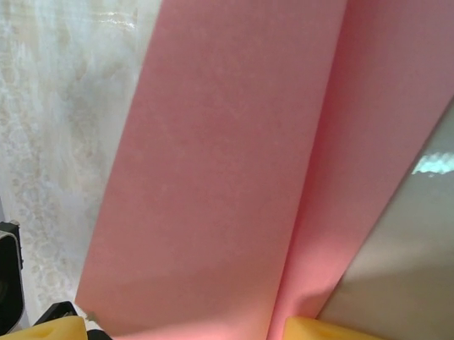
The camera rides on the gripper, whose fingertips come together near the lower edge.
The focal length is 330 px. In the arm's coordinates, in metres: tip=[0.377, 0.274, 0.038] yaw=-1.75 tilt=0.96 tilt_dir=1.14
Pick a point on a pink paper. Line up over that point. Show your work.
Pink paper: pixel (391, 86)
Spot straight below the gripper: (204, 324)
Gap right in the picture: about 0.034 m
Gap up in the picture: about 0.064 m
Picture right, in the arm's axes = (cos(yaw), sin(yaw)) = (cos(-1.75), sin(-1.75)) = (-0.178, -0.984)
Picture up, in the arm's axes = (-sin(yaw), cos(yaw)) = (0.984, -0.178)
Move = gap right * picture right + gap up * picture up = 0.034 * (-0.178, -0.984) + 0.064 * (0.984, -0.178) = (0.057, -0.045) m
New position = tip + move = (0.377, 0.274) + (0.057, -0.045) = (0.434, 0.229) m
Distance to move = sqrt(0.057^2 + (-0.045)^2) = 0.073 m
Lined up before moving (within 0.02 m)? 0.073 >= 0.02, so no
